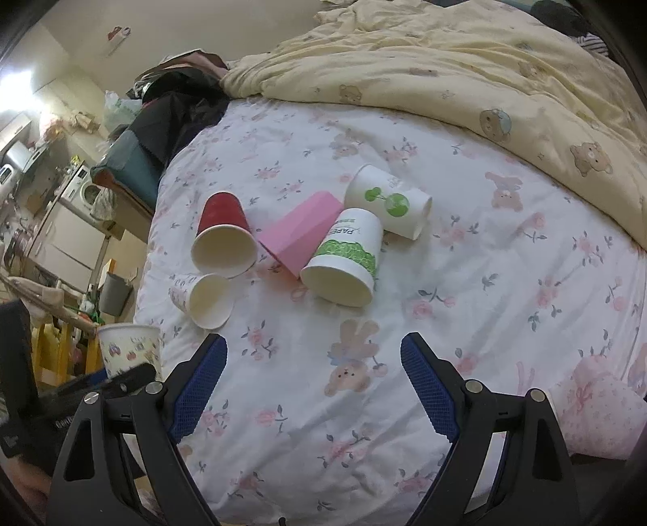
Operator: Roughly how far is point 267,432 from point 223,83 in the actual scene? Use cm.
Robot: 111.7 cm
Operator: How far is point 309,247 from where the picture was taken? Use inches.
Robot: 10.4 in
